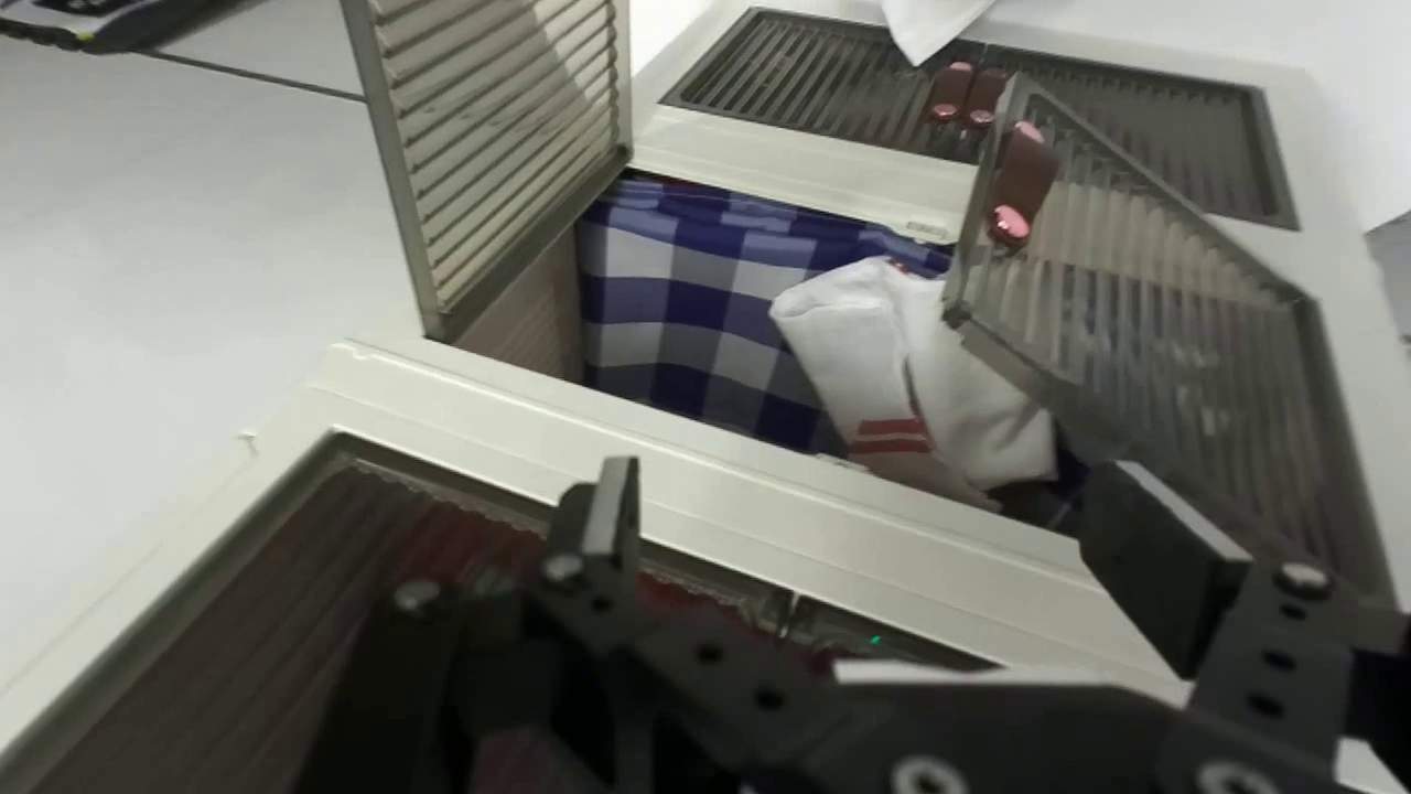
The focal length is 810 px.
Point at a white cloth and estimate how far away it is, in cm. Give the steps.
Location: (943, 428)
Endpoints: (821, 275), (990, 486)
Apparent span = √((990 − 821)² + (486 − 275)²) = 270 px
Real span ≈ 16.1 cm
Distance = focal length × real span ÷ apparent span = 810 × 16.1 ÷ 270 = 48.3 cm
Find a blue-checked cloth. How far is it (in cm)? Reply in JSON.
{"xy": [692, 251], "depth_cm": 51.6}
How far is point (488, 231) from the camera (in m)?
0.395
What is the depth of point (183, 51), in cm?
144.1
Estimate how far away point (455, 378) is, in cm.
34.7
